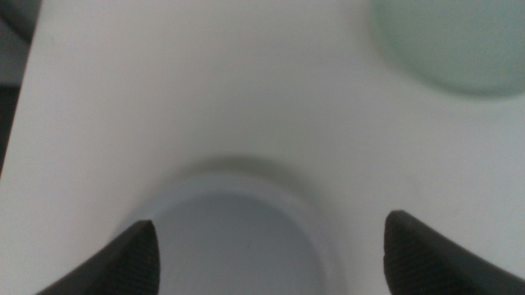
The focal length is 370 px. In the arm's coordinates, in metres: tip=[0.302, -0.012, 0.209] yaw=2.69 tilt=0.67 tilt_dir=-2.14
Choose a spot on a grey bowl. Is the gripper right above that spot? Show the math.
Grey bowl: at (239, 241)
Going straight down, the gripper lands at: (248, 256)
Error right in the image ≈ -0.007 m
Error up in the image ≈ 0.011 m
Image right, in the arm's axes = (cos(yaw), sin(yaw)) = (cos(2.69), sin(2.69)) = (-0.900, 0.436)
Image up, in the arm's axes = (-sin(yaw), cos(yaw)) = (-0.436, -0.900)
Move = error right × image right + error up × image up = -0.007 × (-0.900, 0.436) + 0.011 × (-0.436, -0.900) = (0.002, -0.013) m
Target = tip + move = (0.302, -0.012) + (0.002, -0.013) = (0.304, -0.025) m
Distance to move = √(0.002² + (-0.013)²) = 0.013 m
Lined up (within 0.02 m)? 0.013 < 0.02, so yes
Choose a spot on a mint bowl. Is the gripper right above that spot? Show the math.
Mint bowl: at (451, 41)
Going straight down, the gripper lands at: (248, 256)
Error right in the image ≈ 0.198 m
Error up in the image ≈ 0.195 m
Image right, in the arm's axes = (cos(yaw), sin(yaw)) = (cos(2.69), sin(2.69)) = (-0.900, 0.436)
Image up, in the arm's axes = (-sin(yaw), cos(yaw)) = (-0.436, -0.900)
Move = error right × image right + error up × image up = 0.198 × (-0.900, 0.436) + 0.195 × (-0.436, -0.900) = (-0.263, -0.089) m
Target = tip + move = (0.302, -0.012) + (-0.263, -0.089) = (0.039, -0.101) m
Distance to move = √((-0.263)² + (-0.089)²) = 0.278 m
Lined up (within 0.02 m)? 0.278 ≥ 0.02, so no
